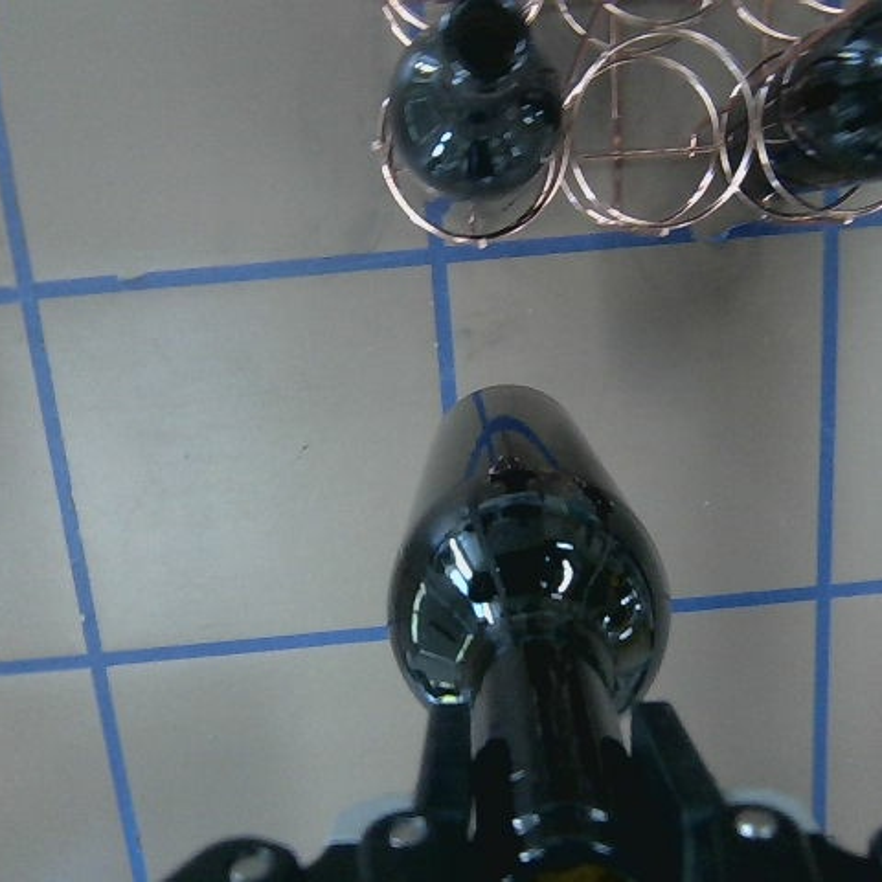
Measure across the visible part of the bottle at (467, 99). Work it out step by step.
Real size ≈ 6.5 cm
Edge pixels: (392, 99), (559, 99)
Apparent size = 559 - 392 = 167 px
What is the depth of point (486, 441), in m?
0.254
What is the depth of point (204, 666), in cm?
56.1
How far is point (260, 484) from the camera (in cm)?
53.5
